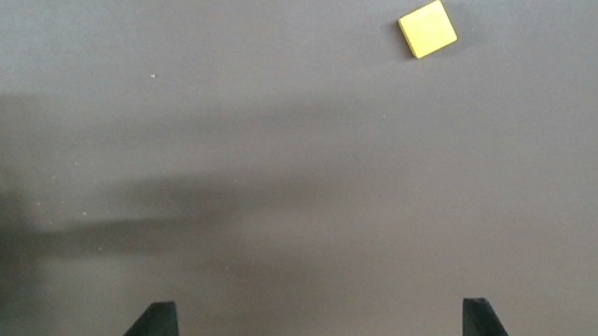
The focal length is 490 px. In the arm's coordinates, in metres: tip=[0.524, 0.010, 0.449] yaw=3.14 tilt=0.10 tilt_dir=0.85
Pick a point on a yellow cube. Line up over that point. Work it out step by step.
Yellow cube: pixel (428, 30)
Going straight down, the gripper lands at: (364, 110)
Offset right in the picture ≈ 0.076 m
Offset up in the picture ≈ 0.097 m
Picture right, in the arm's axes = (cos(yaw), sin(yaw)) = (cos(3.14), sin(3.14)) = (-1.000, 0.002)
Picture up, in the arm's axes = (-sin(yaw), cos(yaw)) = (-0.002, -1.000)
Move = offset right × picture right + offset up × picture up = 0.076 × (-1.000, 0.002) + 0.097 × (-0.002, -1.000) = (-0.076, -0.097) m
New position = tip + move = (0.524, 0.010) + (-0.076, -0.097) = (0.448, -0.087) m
Length of the move = √((-0.076)² + (-0.097)²) = 0.123 m
Lined up to begin with (within 0.02 m)? 0.123 ≥ 0.02, so no
